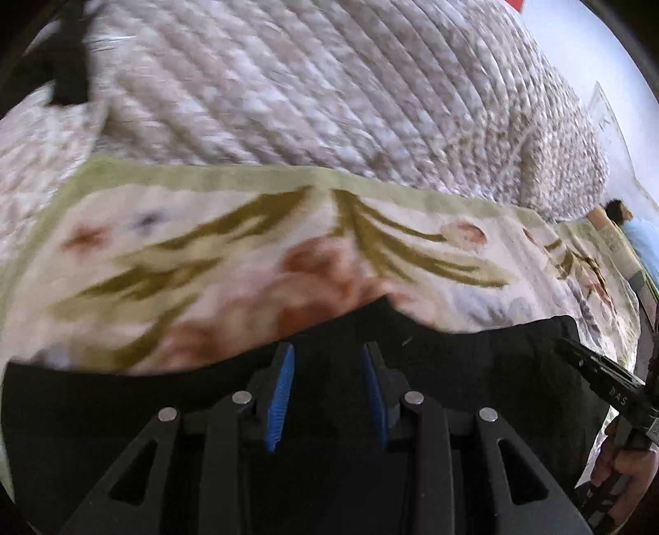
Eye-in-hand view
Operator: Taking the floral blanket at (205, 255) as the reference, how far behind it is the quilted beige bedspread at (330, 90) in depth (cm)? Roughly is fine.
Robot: 9
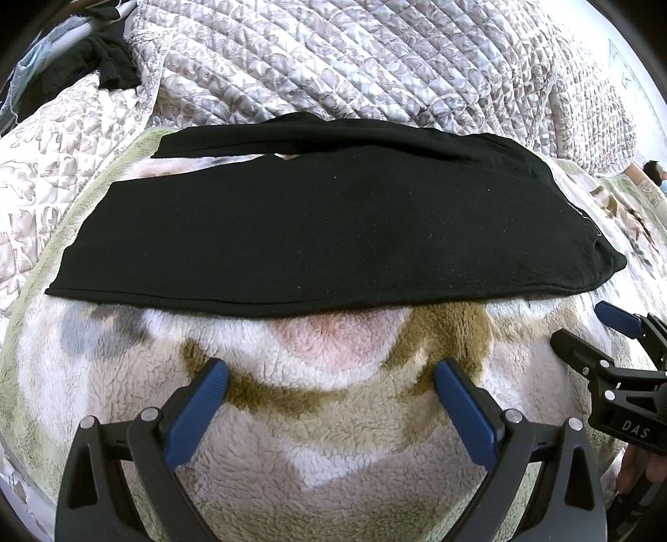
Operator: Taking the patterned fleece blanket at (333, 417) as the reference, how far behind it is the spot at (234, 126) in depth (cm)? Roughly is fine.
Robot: 15
